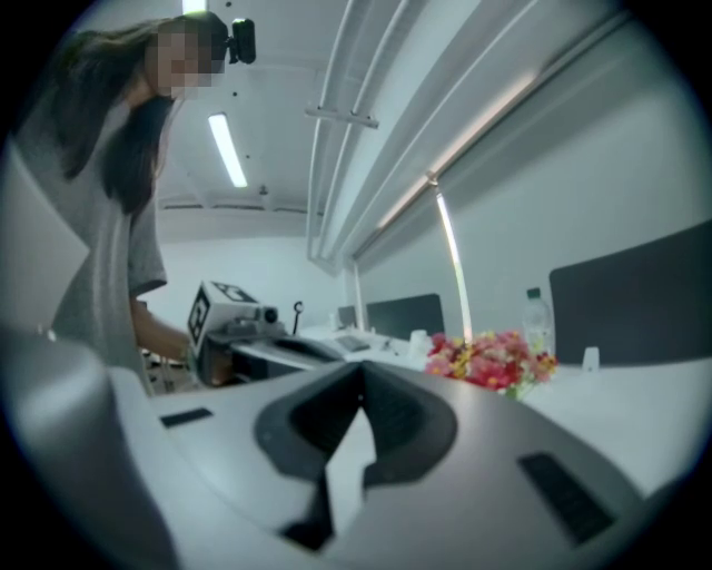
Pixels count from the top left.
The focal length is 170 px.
The spot at pixel (325, 193) vs the spot at pixel (391, 163), which is nearer the lens?
1) the spot at pixel (325, 193)
2) the spot at pixel (391, 163)
2)

How far is the spot at pixel (329, 158) from where the picture was taken?
1) 340.8 centimetres
2) 199.6 centimetres
3) 581.8 centimetres
4) 993.3 centimetres
2)

Distance between the spot at pixel (391, 163) and the spot at pixel (377, 164) please
1) 21.3 centimetres
2) 9.9 centimetres
2)

The spot at pixel (433, 186) — depth?
1) 43.1 centimetres
2) 64.4 centimetres
3) 96.1 centimetres
3)

How far does the spot at pixel (491, 161) lie from the point of view of this shot?
1) 30.1 centimetres
2) 56.3 centimetres
3) 196.2 centimetres
4) 105.1 centimetres
2)

How long would a straight line from the spot at pixel (329, 158) to the spot at pixel (491, 161) be?
1) 209.7 centimetres
2) 53.9 centimetres
3) 106.3 centimetres
1)

